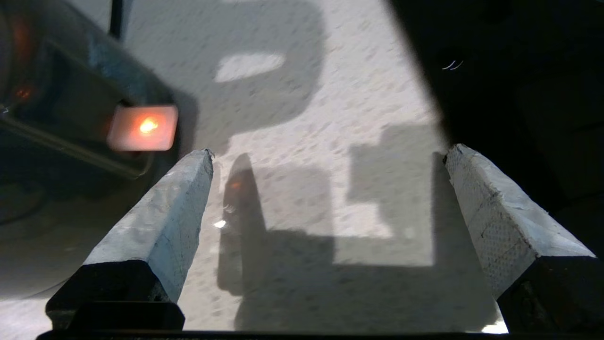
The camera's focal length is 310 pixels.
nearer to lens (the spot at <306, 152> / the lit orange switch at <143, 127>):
the lit orange switch at <143, 127>
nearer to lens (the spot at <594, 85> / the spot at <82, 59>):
the spot at <82, 59>
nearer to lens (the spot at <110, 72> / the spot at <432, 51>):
the spot at <110, 72>
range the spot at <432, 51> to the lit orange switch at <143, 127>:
5.3 inches
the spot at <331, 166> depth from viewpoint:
5.6 inches
